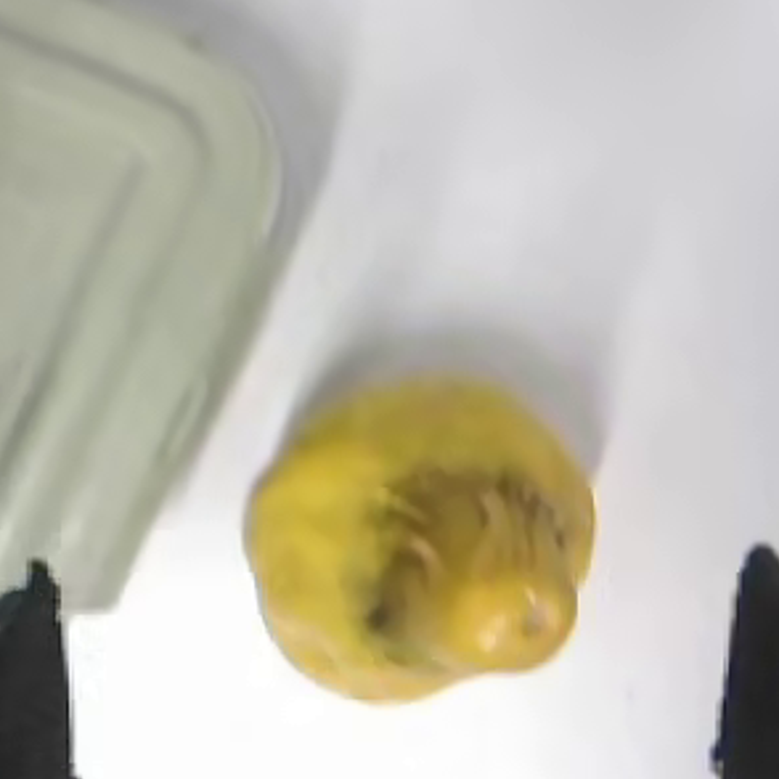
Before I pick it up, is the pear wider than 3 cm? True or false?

true

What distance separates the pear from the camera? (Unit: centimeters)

25.9 cm

